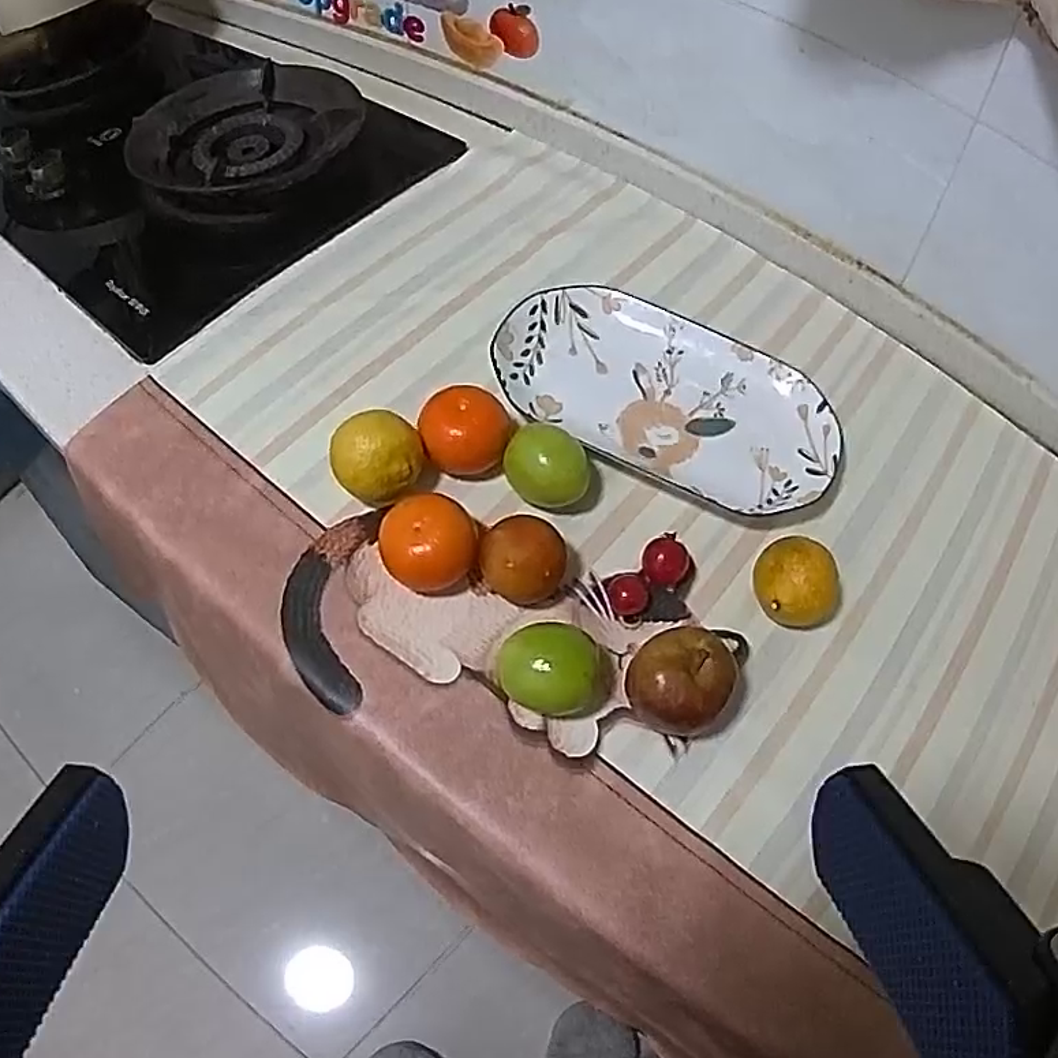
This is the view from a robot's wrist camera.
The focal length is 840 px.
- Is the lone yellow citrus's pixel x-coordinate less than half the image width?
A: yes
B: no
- B
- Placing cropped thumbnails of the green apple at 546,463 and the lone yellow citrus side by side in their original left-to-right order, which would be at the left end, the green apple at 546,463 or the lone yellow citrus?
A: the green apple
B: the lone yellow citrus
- A
